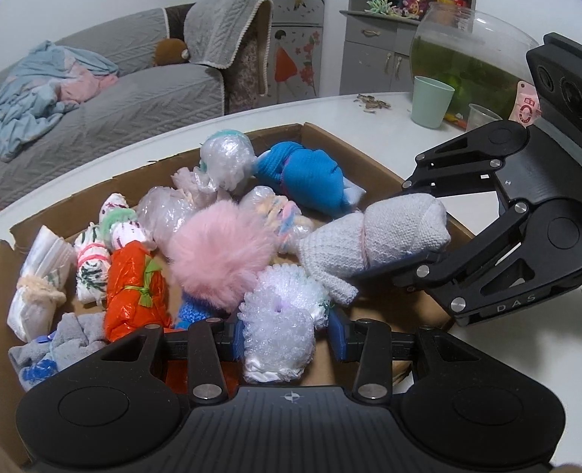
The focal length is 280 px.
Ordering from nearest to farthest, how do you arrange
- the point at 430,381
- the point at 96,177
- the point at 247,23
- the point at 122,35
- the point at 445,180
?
the point at 430,381 < the point at 445,180 < the point at 96,177 < the point at 247,23 < the point at 122,35

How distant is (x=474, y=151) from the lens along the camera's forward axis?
5.71 inches

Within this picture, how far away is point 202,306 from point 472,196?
314 millimetres

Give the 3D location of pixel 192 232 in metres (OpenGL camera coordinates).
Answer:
(-0.052, 0.002, -0.142)

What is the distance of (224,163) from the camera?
0.187m

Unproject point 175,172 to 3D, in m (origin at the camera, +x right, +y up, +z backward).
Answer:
(-0.101, 0.057, -0.229)

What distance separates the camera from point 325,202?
212 mm

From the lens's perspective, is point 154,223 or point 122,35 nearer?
point 154,223

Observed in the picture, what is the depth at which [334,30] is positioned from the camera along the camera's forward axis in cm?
122.8

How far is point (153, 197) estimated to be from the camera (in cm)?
18.4

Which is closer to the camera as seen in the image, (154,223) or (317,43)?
(154,223)

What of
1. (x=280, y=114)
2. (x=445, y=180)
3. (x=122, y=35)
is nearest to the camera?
(x=445, y=180)

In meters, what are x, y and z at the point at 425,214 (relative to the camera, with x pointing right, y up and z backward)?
(0.070, 0.012, -0.134)

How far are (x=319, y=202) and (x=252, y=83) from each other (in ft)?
3.554

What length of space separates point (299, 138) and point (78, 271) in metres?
0.235

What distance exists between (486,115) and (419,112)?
0.123m

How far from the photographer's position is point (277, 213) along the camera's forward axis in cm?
19.1

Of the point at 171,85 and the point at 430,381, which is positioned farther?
the point at 171,85

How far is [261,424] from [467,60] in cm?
58.2

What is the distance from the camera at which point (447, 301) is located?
0.112m

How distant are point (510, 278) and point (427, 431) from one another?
94 millimetres

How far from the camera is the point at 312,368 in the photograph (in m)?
0.144

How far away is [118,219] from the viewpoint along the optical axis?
185 mm
